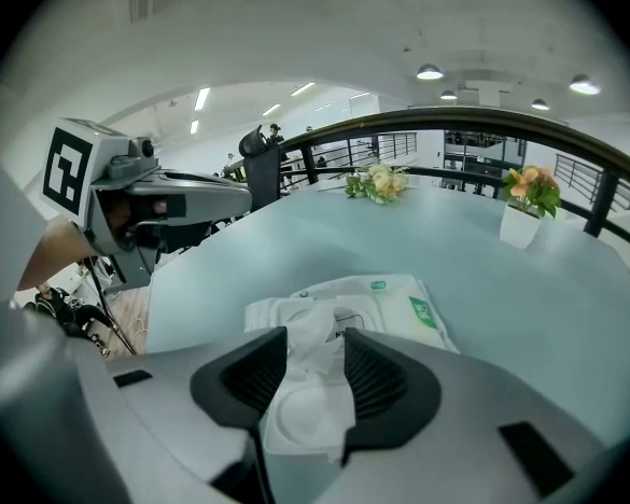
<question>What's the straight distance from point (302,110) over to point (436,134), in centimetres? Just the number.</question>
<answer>471</answer>
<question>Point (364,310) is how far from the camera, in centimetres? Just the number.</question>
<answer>14</answer>
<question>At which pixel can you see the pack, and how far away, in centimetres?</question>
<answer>(399,302), 14 centimeters</answer>
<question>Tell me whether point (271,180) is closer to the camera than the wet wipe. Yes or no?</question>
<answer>No</answer>
